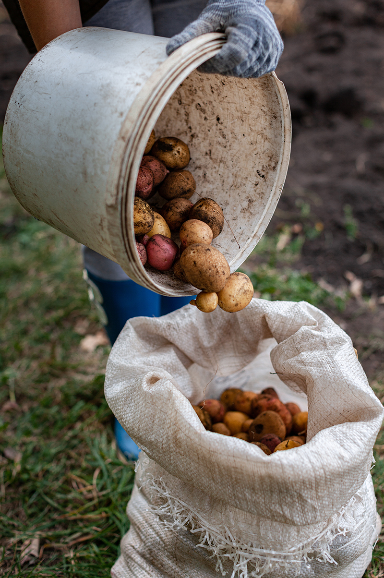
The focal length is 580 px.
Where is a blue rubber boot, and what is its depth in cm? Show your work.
Pixel: (116, 316)
Edge pixels: (127, 280), (127, 458)
Size in pixels = 458 - 280 = 178 px
True size ~ 29.4 cm
Depth = focal length * true size / size in pixels = 580 * 29.4 / 178 = 95.8 cm
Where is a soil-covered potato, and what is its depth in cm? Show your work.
Pixel: (205, 268)
Edge pixels: (186, 248), (223, 286)
Size in pixels = sqrt((223 - 186)**2 + (286 - 248)**2) = 53 px
True size ~ 6.5 cm
Depth = focal length * true size / size in pixels = 580 * 6.5 / 53 = 71.1 cm
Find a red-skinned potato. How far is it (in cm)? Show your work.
Pixel: (161, 252)
Edge pixels: (159, 234), (163, 270)
Size in pixels = sqrt((163 - 159)**2 + (270 - 234)**2) = 36 px
True size ~ 4.6 cm
Depth = focal length * true size / size in pixels = 580 * 4.6 / 36 = 74.1 cm
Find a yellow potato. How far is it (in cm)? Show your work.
Pixel: (236, 293)
Edge pixels: (225, 310), (246, 275)
Size in pixels = sqrt((246 - 225)**2 + (310 - 275)**2) = 41 px
True size ~ 5.2 cm
Depth = focal length * true size / size in pixels = 580 * 5.2 / 41 = 73.6 cm
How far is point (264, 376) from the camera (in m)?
0.901
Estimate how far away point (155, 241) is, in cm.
74.3
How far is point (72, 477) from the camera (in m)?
0.930
